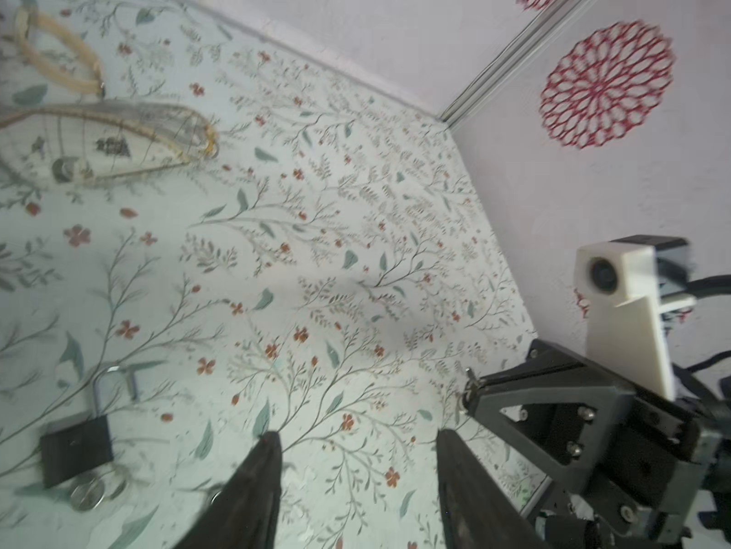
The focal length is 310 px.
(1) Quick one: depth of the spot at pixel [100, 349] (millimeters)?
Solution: 220
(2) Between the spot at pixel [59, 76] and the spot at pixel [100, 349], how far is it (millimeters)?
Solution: 226
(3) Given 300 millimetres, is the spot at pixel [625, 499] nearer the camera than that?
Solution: Yep
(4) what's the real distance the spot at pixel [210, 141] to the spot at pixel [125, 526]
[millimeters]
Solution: 295
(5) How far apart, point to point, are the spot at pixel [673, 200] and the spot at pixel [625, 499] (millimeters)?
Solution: 589
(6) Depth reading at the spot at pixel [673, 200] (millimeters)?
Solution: 532
